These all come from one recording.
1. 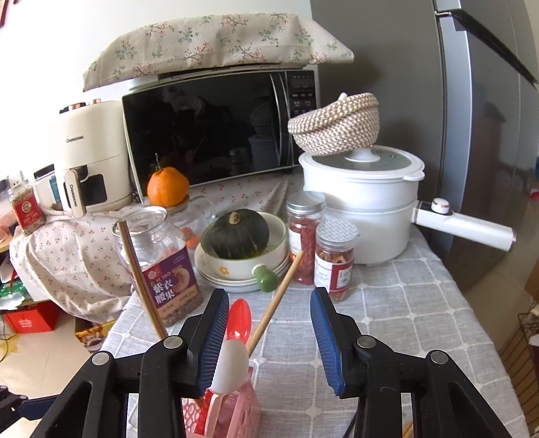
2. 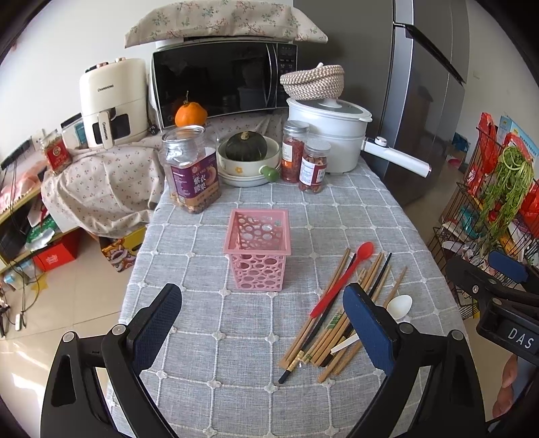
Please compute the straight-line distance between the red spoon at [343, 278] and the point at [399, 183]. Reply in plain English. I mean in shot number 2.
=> 66.7 cm or so.
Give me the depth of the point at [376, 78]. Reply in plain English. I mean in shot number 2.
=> Its depth is about 46.3 cm.
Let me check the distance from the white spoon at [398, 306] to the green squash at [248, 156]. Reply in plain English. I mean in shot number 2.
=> Somewhere around 42.4 cm.
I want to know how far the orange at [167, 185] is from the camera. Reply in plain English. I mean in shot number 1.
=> Roughly 41.4 cm from the viewpoint.
